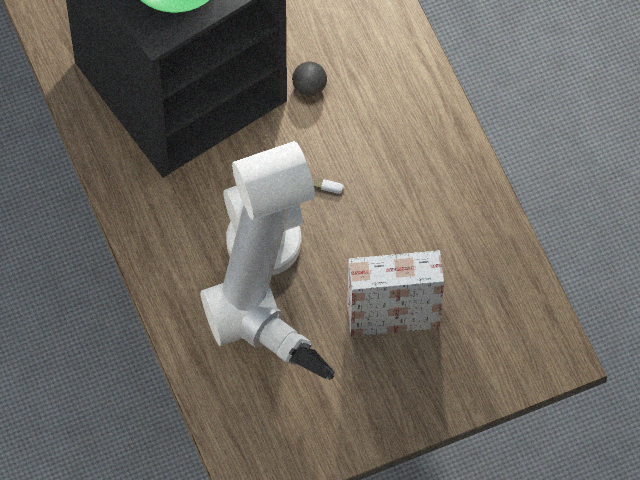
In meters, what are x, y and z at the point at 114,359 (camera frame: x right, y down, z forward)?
(-0.439, 0.255, 6.379)

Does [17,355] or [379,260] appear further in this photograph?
[17,355]

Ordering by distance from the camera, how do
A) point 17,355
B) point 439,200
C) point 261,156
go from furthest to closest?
point 17,355 > point 439,200 > point 261,156

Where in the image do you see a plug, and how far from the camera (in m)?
[328, 185], 5.633 m

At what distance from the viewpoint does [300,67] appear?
223.99 inches

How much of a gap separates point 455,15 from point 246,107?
1.161m

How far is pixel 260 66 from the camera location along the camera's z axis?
5.572 m

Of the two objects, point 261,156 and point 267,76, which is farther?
point 267,76

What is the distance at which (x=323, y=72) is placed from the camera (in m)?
5.692

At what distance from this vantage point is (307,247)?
220.22 inches

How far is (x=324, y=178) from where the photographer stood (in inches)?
222.65

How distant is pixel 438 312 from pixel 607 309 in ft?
3.474

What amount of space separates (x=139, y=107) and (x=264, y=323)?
473 millimetres

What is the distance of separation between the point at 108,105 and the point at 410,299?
0.747 metres

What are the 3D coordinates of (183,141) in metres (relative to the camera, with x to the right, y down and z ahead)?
(-0.259, -0.187, 5.670)

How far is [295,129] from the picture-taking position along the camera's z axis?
570.0 cm

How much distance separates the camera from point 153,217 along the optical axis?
221.20 inches

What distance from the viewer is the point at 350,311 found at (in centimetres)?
544.6
